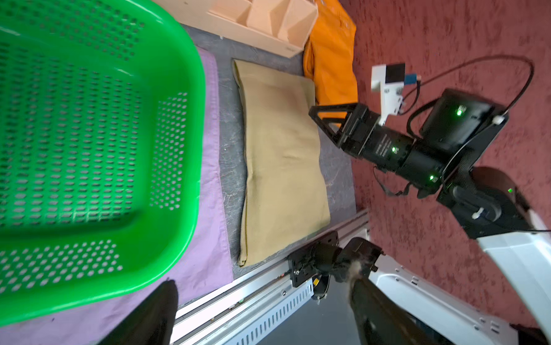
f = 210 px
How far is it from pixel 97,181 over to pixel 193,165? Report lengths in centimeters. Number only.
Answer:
12.1
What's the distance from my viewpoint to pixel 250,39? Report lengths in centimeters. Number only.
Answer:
41.0
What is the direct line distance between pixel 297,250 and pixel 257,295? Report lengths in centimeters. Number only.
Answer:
13.1
